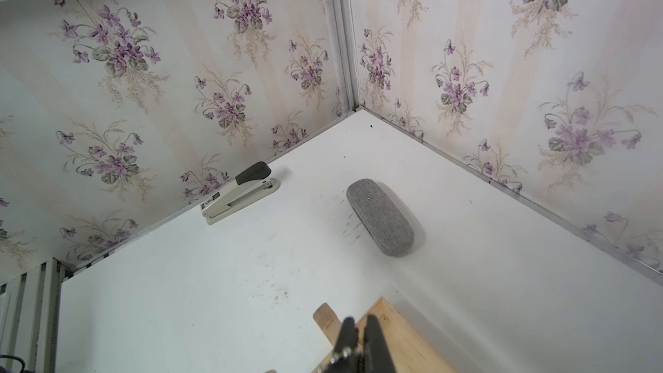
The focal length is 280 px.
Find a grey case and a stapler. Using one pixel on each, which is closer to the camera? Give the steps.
Grey case: at (389, 228), depth ≈ 44.2 cm
Stapler: at (252, 186), depth ≈ 56.0 cm
Depths: 44.2 < 56.0
Closer to the camera: grey case
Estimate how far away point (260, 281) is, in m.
0.446
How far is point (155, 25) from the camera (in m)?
0.486
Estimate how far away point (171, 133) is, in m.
0.576
